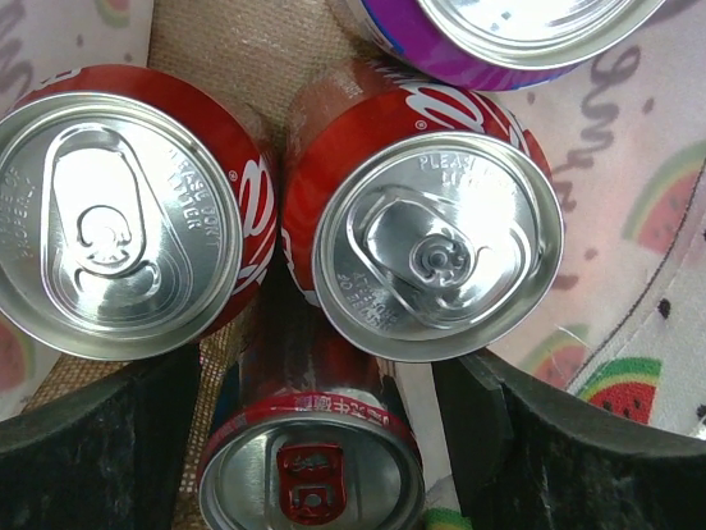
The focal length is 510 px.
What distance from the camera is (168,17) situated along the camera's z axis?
0.582 feet

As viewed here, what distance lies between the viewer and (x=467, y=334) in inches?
4.31

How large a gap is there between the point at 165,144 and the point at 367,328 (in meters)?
0.053

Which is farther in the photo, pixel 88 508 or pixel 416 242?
pixel 416 242

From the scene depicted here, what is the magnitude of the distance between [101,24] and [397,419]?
138mm

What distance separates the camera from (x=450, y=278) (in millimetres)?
101

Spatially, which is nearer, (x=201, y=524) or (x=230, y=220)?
(x=230, y=220)

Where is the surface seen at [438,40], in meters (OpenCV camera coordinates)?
(0.015, -0.040, 0.090)

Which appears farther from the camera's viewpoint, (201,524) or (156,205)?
(201,524)

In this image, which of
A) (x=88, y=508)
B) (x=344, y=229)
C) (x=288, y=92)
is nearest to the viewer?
(x=88, y=508)

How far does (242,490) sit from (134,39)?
14.8cm

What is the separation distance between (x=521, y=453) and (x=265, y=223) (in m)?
0.064

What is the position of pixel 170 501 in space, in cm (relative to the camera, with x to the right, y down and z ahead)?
(-4.3, 5.6, 11.7)

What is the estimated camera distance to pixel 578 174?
128 millimetres

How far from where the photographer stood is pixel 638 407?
0.329 feet

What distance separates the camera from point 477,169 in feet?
0.312

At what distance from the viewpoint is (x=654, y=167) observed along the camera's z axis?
0.354 ft

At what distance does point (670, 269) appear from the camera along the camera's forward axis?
0.099m

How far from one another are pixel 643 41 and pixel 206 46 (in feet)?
0.463

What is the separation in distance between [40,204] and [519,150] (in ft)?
0.284

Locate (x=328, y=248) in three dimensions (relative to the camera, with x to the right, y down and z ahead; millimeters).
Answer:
(-5, -3, 99)

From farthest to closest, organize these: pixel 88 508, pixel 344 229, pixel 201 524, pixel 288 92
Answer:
pixel 288 92 → pixel 201 524 → pixel 344 229 → pixel 88 508

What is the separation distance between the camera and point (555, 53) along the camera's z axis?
0.289 ft
